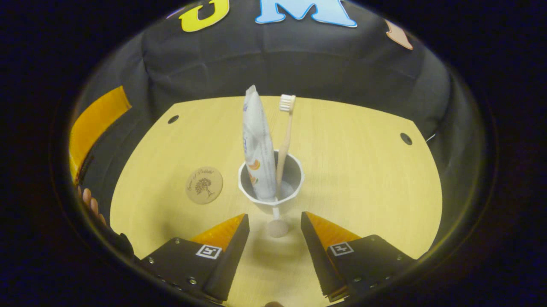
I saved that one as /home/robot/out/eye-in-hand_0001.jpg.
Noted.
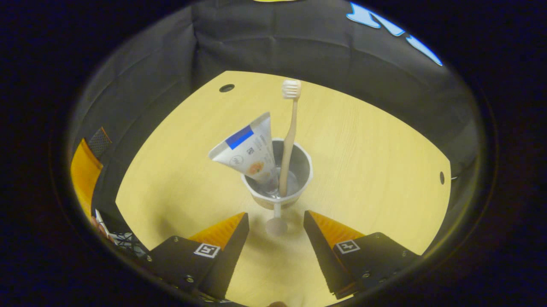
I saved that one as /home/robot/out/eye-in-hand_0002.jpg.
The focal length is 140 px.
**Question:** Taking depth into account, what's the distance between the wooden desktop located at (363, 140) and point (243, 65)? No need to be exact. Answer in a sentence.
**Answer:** The distance separating the wooden desktop located at (363, 140) and point (243, 65) is roughly 0.64m.

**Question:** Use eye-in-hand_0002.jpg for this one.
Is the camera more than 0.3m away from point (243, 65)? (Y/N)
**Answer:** Y

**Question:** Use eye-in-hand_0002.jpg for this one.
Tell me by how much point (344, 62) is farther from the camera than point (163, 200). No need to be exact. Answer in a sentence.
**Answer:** Along the optical axis, point (344, 62) is offset behind point (163, 200) by 0.06m.

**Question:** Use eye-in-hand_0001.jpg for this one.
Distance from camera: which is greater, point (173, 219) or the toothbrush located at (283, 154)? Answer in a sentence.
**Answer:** Comparing the toothbrush located at (283, 154) and point (173, 219), the more distant object is point (173, 219).

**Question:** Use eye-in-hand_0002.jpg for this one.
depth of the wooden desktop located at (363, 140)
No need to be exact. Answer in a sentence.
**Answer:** In camera coordinates, the wooden desktop located at (363, 140) has a depth of 0.33m.

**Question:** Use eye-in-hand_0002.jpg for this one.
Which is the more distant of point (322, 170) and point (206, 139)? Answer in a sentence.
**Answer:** Between point (322, 170) and point (206, 139), the more distant from the lens is point (206, 139).

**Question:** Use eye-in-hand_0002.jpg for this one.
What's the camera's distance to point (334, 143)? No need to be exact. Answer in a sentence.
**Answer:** Looking through the camera, point (334, 143) is about 0.33m away.

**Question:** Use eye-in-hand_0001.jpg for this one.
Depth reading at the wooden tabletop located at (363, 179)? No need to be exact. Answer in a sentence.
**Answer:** From where the picture was taken, the wooden tabletop located at (363, 179) is about 0.24m away.

